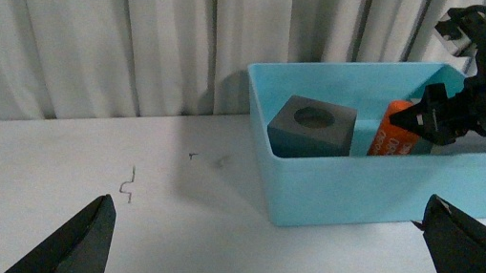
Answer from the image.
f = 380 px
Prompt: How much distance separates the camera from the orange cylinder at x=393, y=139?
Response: 44.3 centimetres

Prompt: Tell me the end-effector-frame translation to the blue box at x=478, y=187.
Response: Right by 26.4 centimetres / down by 19.9 centimetres / forward by 23.9 centimetres

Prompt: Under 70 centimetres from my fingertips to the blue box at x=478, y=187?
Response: Yes

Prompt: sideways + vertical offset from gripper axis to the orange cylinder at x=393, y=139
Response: Right by 18.6 centimetres / down by 17.3 centimetres

